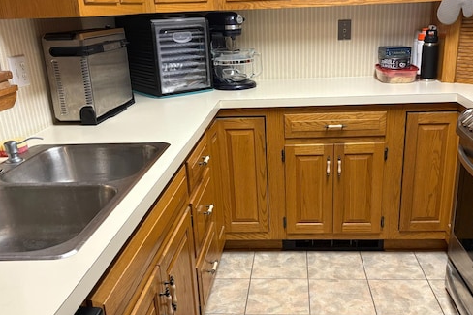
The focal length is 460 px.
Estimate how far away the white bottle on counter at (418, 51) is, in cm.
264.5
